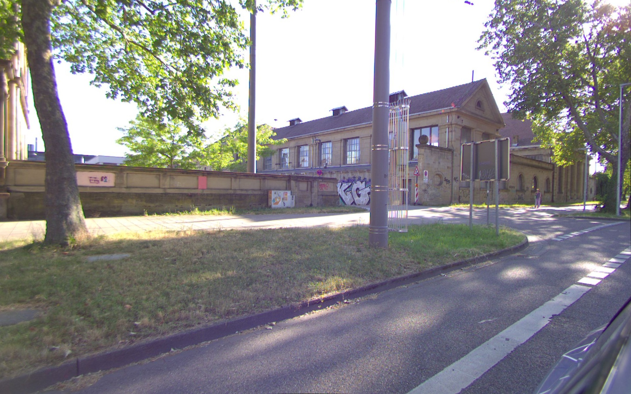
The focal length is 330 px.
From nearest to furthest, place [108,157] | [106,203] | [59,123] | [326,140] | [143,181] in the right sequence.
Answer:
[59,123]
[106,203]
[143,181]
[326,140]
[108,157]

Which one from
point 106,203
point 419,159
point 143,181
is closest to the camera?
point 106,203

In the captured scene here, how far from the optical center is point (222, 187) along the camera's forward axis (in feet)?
47.5

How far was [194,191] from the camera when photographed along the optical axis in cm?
1359

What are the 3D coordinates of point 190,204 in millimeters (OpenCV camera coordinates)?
(-4997, 434, 13447)

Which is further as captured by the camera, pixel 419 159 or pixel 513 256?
pixel 419 159

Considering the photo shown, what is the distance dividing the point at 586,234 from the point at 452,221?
424cm

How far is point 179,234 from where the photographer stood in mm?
7968

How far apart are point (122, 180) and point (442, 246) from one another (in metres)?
11.0

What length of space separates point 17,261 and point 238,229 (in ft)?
15.4

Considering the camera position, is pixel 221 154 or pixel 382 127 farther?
pixel 221 154

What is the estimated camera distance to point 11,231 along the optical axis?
7.80 metres

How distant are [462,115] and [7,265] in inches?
1174

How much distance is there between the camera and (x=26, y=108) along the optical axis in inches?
755

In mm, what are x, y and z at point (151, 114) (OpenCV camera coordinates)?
(-5096, -2428, 10417)

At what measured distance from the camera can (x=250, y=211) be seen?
13.6 metres

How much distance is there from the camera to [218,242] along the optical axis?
283 inches

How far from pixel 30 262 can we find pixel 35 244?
3.07ft

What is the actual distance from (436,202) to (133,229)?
22591mm

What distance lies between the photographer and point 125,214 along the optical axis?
1173 centimetres

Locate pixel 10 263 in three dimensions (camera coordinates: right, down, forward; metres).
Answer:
(-4.63, 1.04, 5.02)

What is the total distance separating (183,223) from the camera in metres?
10.1

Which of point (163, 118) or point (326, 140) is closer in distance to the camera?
point (163, 118)
